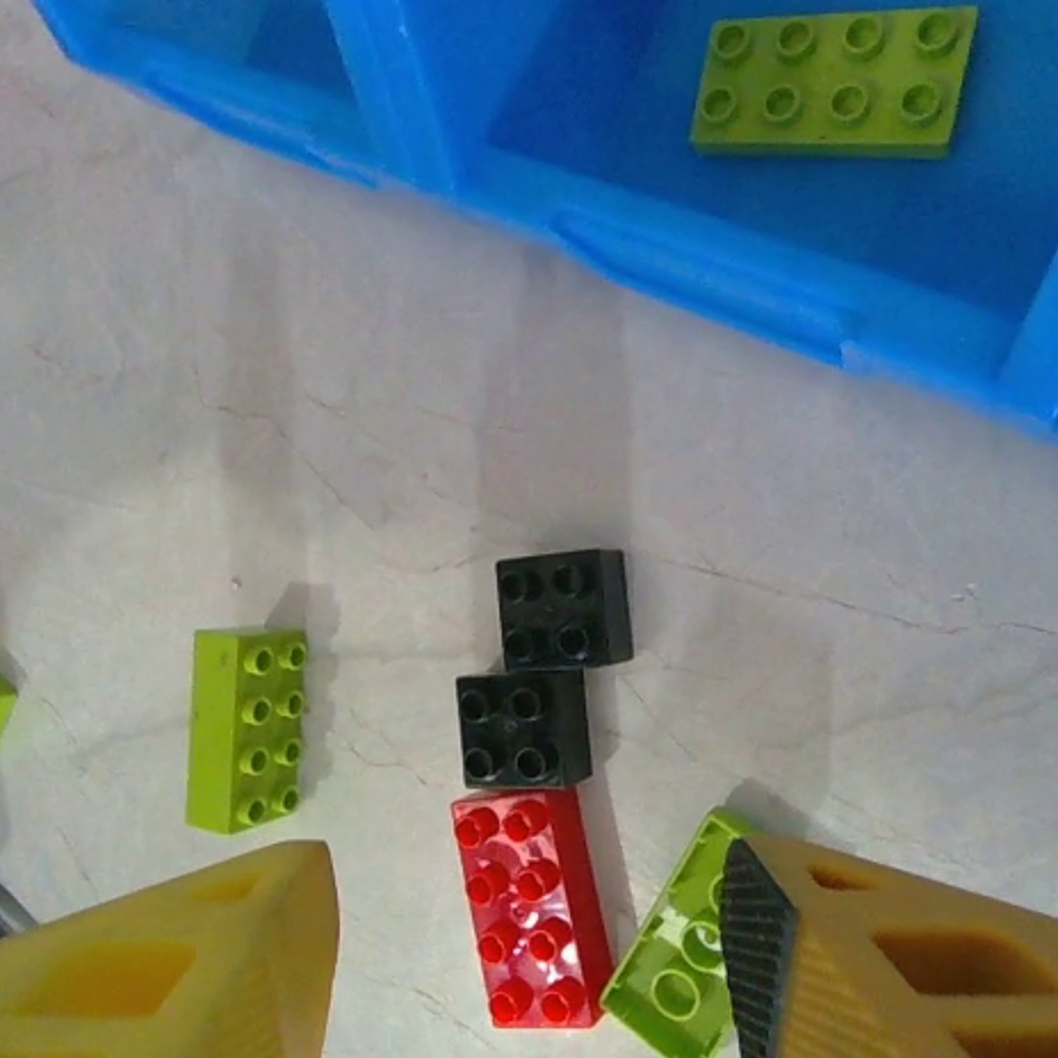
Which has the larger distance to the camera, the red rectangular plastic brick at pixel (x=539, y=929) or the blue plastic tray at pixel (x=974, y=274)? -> The red rectangular plastic brick
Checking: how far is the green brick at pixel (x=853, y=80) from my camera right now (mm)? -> 215 millimeters
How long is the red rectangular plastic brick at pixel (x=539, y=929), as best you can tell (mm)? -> 63 millimeters
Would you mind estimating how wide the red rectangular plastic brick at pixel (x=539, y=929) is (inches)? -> 1.4 inches
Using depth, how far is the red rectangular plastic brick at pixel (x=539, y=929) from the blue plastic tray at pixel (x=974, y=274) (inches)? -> 7.9 inches
